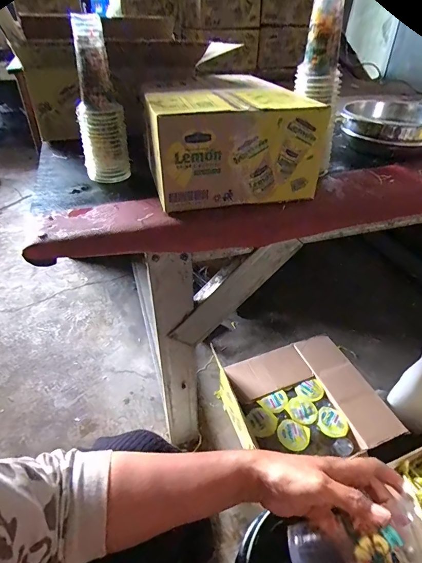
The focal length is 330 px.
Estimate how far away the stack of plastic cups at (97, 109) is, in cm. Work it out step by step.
Edge pixels: (84, 14), (110, 183)
Real span: about 27.5 cm
Span in the image = sqrt((110 - 84)^2 + (183 - 14)^2) = 171 px
Distance from the camera = focal length * real span / span in the image = 330 * 27.5 / 171 = 53.1 cm
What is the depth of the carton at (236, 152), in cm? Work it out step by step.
Edge pixels: (146, 144), (325, 144)
Real span: about 28.1 cm
Span in the image = 325 - 146 = 179 px
Distance from the camera = focal length * real span / span in the image = 330 * 28.1 / 179 = 51.8 cm
